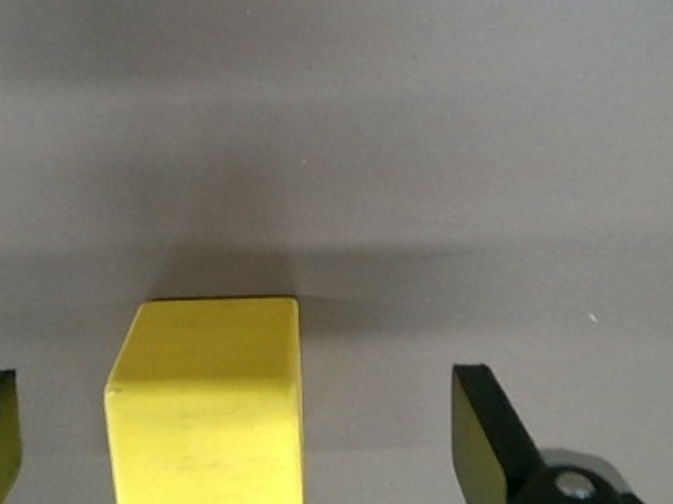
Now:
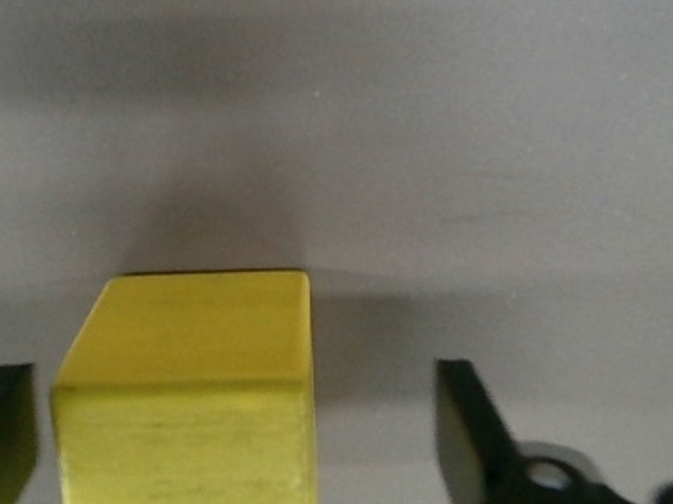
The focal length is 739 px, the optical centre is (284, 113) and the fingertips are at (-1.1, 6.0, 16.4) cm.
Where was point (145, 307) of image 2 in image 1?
[174, 325]
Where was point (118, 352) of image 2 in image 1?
[155, 360]
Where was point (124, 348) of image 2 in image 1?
[157, 358]
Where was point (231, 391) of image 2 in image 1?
[241, 390]
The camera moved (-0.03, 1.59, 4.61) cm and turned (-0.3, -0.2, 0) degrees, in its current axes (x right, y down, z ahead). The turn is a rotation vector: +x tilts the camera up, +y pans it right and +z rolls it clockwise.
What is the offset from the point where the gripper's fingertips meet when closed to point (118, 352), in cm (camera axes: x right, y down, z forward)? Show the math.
In image 1: (155, 360)
Lens distortion: small
Corrected for the turn = (155, 360) rotated by (0.3, 0.2, 0) degrees = (158, 356)
Disparity in x = 158 - 118 = 40 px
Pixels from centre = 158 - 284 = -126 px
Depth = (focal length * move right - pixels from centre * move ahead) / disparity = (739 * (-0.03) - (-126) * 4.61) / 40 = (-22.17 - (-580.86)) / 40 = 558.69 / 40 = 14.0 cm
Right of the camera = (x - centre x) * depth / focal length = (118 - 284) * 14.0 / 739 = -3.1 cm
Down from the camera = (y - centre y) * depth / focal length = (352 - 113) * 14.0 / 739 = 4.5 cm
From the fingertips = (right, down, depth) - fingertips = (-3.1, 4.5, 14.0) - (-1.1, 6.0, 16.4) = (-2.0, -1.5, -2.4) cm
Between the fingers? maybe
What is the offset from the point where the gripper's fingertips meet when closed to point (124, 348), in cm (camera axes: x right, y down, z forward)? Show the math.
In image 1: (157, 358)
Lens distortion: small
Corrected for the turn = (157, 358) rotated by (0.3, 0.2, 0) degrees = (160, 354)
Disparity in x = 160 - 124 = 36 px
Pixels from centre = 160 - 284 = -124 px
Depth = (focal length * move right - pixels from centre * move ahead) / disparity = (739 * (-0.03) - (-124) * 4.61) / 36 = (-22.17 - (-571.64)) / 36 = 549.47 / 36 = 15.3 cm
Right of the camera = (x - centre x) * depth / focal length = (124 - 284) * 15.3 / 739 = -3.3 cm
Down from the camera = (y - centre y) * depth / focal length = (348 - 113) * 15.3 / 739 = 4.9 cm
From the fingertips = (right, down, depth) - fingertips = (-3.3, 4.9, 15.3) - (-1.1, 6.0, 16.4) = (-2.2, -1.1, -1.1) cm
Between the fingers? maybe
